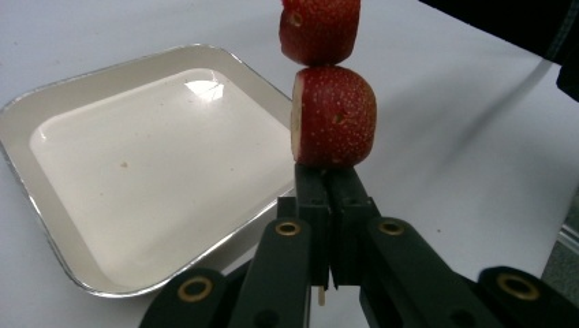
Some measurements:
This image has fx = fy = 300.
Query: distance from camera to pixel <339, 108>? (in centimeters) Roughly is fine. Use a full sentence.
Result: In camera coordinates, pixel <339, 108> has a depth of 9 centimeters.
Query: Along the viewing direction, how far away is pixel <262, 161>? (in centimeters) Roughly is fine. Use a full sentence.
Result: Pixel <262, 161> lies at roughly 19 centimeters from the camera.
Query: Of pixel <36, 161> and pixel <307, 224>, which lies nearer to the camera? Use a full sentence.
Result: Of the two, pixel <36, 161> and pixel <307, 224>, the one nearest the camera is pixel <307, 224>.
Query: How far does pixel <135, 215> lie from the point of view of this shot? (in centimeters) Roughly is fine. Use a full sentence.
Result: The camera is separated from pixel <135, 215> by 15 centimeters.
Query: Camera-wise, pixel <271, 142> or pixel <527, 89>, which is closer? Use a full sentence.
Result: Of pixel <271, 142> and pixel <527, 89>, nearest the camera position is pixel <271, 142>.
